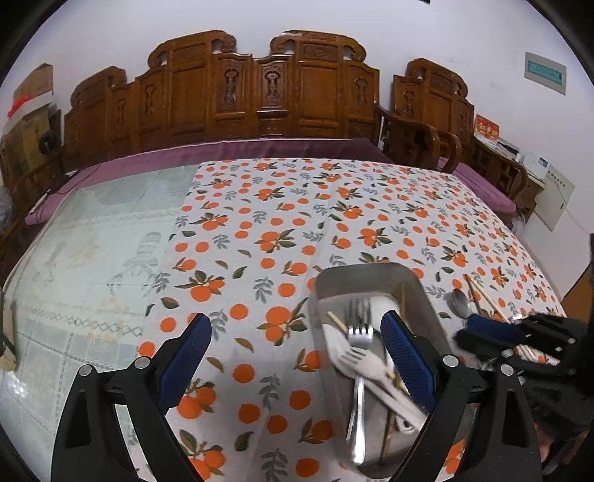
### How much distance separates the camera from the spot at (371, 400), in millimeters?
Approx. 181 millimeters

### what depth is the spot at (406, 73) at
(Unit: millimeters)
Approx. 949 millimeters

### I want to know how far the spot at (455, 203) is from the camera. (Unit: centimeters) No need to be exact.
Approx. 49 centimeters

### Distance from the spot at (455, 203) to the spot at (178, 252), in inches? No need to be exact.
Approx. 25 inches

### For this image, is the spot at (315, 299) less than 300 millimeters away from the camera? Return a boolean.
True

